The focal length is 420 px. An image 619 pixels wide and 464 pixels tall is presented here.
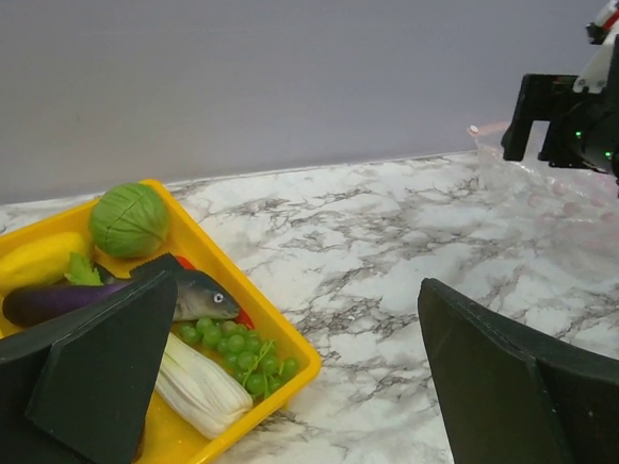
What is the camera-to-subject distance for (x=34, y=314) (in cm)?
44.8

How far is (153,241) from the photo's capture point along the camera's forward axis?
1.763 ft

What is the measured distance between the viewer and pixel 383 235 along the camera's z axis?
64.0 cm

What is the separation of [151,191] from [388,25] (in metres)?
0.408

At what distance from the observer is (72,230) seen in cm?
53.2

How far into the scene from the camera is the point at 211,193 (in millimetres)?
678

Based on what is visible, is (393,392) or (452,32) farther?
(452,32)

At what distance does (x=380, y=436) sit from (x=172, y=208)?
1.244ft

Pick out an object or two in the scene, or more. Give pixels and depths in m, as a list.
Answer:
- squash [36, 262]: 0.483 m
- cabbage [130, 219]: 0.505 m

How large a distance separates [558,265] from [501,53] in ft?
1.184

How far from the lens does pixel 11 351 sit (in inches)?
3.09

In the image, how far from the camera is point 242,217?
643 millimetres

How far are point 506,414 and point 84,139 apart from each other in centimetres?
65.7

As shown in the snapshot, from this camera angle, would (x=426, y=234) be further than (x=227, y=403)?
Yes

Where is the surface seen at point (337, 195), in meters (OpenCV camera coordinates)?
(0.046, -0.061, 0.697)

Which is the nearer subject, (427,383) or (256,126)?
(427,383)

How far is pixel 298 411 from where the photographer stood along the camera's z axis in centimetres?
44.3

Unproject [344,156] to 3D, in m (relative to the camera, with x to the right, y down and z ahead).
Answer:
(0.064, -0.136, 0.762)
